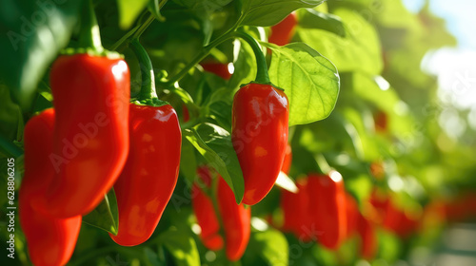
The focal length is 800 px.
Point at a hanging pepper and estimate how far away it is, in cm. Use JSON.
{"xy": [148, 161], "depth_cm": 53.9}
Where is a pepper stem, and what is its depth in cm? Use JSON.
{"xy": [146, 76], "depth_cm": 56.7}
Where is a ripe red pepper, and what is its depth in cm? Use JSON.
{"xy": [88, 132], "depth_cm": 47.4}
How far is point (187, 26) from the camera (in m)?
0.73
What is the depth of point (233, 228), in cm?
75.8
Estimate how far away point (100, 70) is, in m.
0.48
